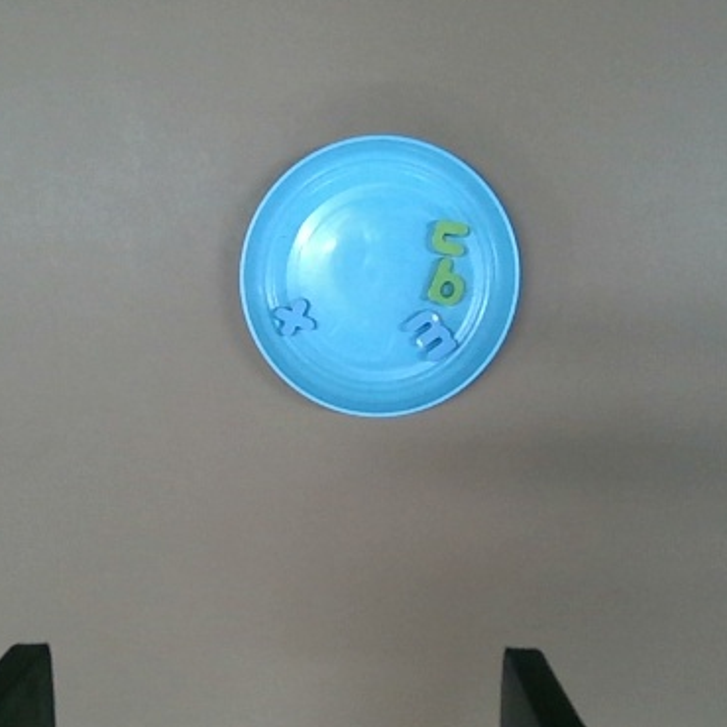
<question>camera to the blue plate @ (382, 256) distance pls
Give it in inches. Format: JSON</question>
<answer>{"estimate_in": 22.1}</answer>
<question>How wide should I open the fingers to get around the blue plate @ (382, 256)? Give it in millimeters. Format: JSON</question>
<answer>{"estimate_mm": 200}</answer>
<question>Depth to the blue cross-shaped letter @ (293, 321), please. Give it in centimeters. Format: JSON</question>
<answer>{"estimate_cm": 56.8}</answer>
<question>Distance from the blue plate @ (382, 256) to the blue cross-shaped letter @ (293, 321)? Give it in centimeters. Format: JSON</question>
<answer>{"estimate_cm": 8.1}</answer>
